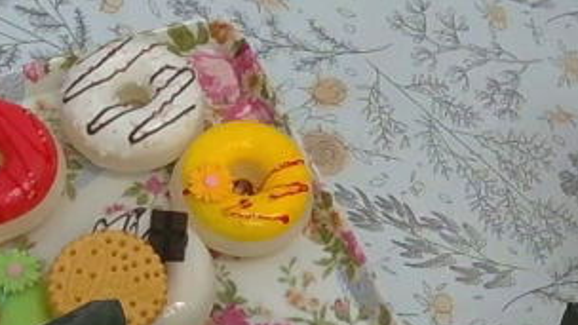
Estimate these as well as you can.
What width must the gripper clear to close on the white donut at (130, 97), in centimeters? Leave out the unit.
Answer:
6.6
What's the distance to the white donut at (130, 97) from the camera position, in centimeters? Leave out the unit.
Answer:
36.6
